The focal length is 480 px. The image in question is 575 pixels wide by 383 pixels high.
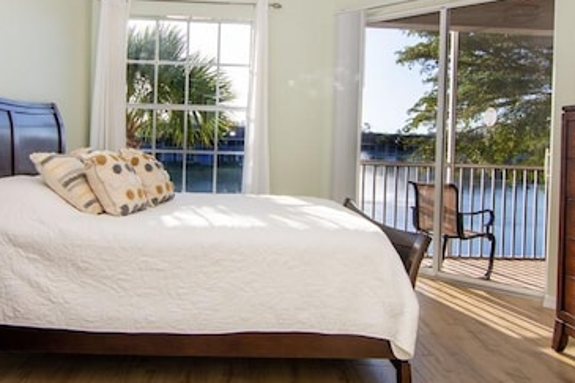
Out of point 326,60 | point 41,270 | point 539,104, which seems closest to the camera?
point 41,270

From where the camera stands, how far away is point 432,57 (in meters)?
3.87

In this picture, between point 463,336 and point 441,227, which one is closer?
point 463,336

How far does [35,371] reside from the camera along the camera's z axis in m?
2.11

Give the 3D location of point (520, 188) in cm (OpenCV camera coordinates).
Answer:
(196, -4, 423)

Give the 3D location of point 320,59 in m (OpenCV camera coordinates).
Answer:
(0.28, -1.18, 4.21)

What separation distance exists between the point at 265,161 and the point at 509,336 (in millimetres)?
2156

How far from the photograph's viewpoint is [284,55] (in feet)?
13.6

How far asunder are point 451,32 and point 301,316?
2.77 meters

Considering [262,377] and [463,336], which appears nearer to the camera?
[262,377]

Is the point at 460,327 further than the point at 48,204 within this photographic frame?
Yes

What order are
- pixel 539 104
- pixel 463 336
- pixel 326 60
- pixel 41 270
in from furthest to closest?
pixel 326 60 > pixel 539 104 > pixel 463 336 > pixel 41 270

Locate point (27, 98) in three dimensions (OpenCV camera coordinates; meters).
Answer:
(-1.60, -0.57, 2.81)

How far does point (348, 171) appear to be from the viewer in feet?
13.7

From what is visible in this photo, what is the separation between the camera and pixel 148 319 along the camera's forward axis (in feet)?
6.27

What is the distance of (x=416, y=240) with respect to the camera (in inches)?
84.2

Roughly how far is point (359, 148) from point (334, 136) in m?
0.25

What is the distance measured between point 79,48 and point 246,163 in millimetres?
1652

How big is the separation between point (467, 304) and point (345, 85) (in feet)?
6.36

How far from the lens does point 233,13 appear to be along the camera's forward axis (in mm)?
4015

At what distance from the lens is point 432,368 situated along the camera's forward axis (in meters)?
2.37

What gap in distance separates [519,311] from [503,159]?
1196 millimetres

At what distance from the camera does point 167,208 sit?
7.81 feet
